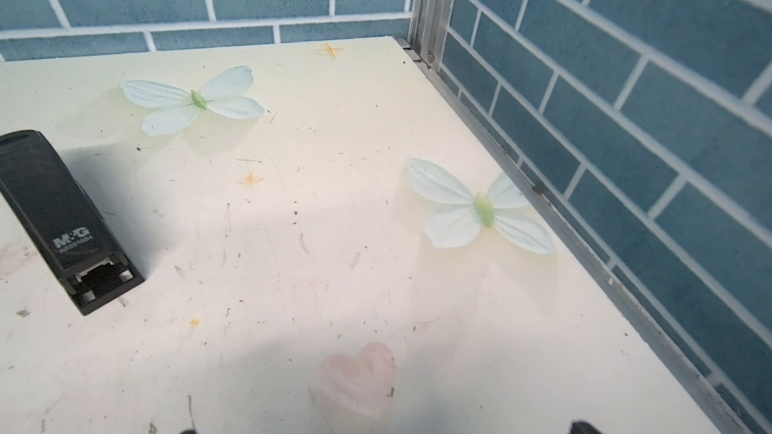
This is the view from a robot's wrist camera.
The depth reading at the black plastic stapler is 18cm.
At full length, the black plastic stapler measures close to 10cm.
